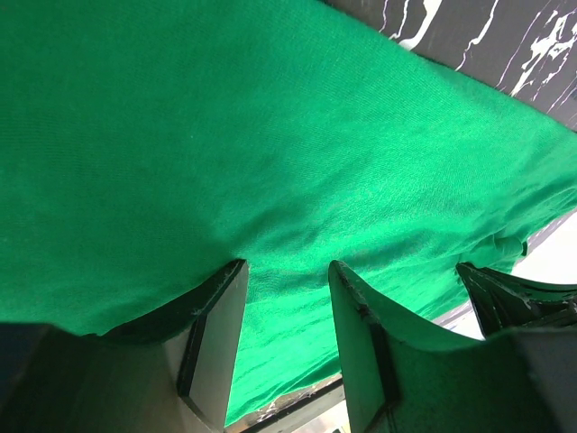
Are the camera and the spot at (346, 188) more than 80 millimetres apart? Reply YES or NO.
YES
Could you work out the distance between the spot at (359, 78) and the spot at (185, 415)? Give it in mm. Roughly is fine. Tell me briefly.
approx 105 millimetres
Of the two, the spot at (305, 244) and the spot at (311, 40), which one is farther back? Tell me briefly.
The spot at (305, 244).
Estimate how far from the lens the spot at (359, 78) is. Give it in mm. Roughly is fine. Answer in a sentence.
I'd estimate 111 millimetres.
Find the distance between the spot at (177, 105) and the camera. Give it in mm. Roughly is fine. Answer in a sentence.
It's 86 millimetres away.
Please tell me the depth of the spot at (185, 415) as seen from the camera. Give it in mm. Roughly is fine. Tell me briefly.
Close to 76 millimetres.
What's the depth to the spot at (147, 296)? Give it in mm. Roughly is fine. Answer in a sentence.
The spot at (147, 296) sits about 128 millimetres away.
